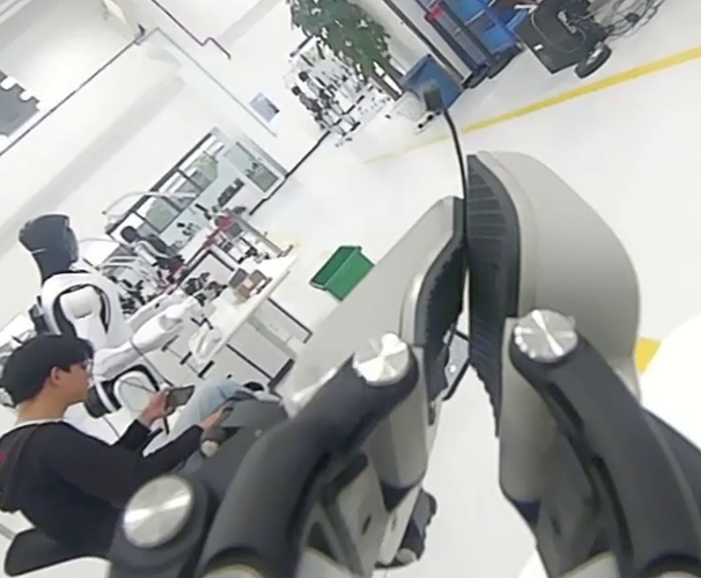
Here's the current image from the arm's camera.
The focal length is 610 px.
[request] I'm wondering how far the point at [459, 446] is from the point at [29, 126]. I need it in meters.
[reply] about 6.710 meters
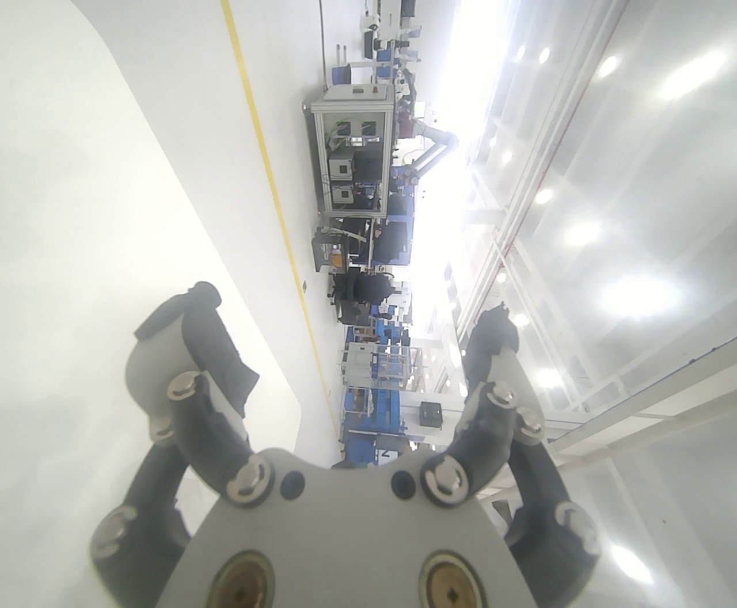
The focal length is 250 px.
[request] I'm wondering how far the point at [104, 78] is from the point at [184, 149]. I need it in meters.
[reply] about 1.102 meters
